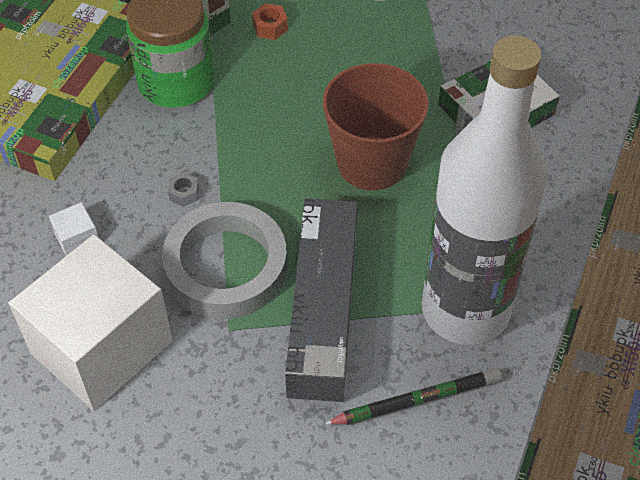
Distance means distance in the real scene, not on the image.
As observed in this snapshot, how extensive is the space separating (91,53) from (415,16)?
33.1 cm

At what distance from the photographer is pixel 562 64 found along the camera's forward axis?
3.614 ft

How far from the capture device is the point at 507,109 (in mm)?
713

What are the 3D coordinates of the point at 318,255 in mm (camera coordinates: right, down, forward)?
(-1, 13, 919)

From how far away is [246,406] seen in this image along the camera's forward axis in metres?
0.886

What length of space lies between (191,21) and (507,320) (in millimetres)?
387

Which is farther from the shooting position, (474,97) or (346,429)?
(474,97)

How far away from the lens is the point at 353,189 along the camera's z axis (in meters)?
1.010

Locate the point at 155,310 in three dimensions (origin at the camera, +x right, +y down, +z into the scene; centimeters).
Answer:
(-12.9, 5.5, 86.7)

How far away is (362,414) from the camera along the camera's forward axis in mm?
870

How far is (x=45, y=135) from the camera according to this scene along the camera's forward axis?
3.318 feet

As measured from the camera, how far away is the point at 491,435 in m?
0.871

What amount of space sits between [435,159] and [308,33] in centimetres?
20.4

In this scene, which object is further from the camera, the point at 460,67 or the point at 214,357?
the point at 460,67

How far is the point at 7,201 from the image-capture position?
1.005 m

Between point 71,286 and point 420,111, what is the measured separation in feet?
1.109

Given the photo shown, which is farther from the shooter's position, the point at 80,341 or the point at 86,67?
the point at 86,67

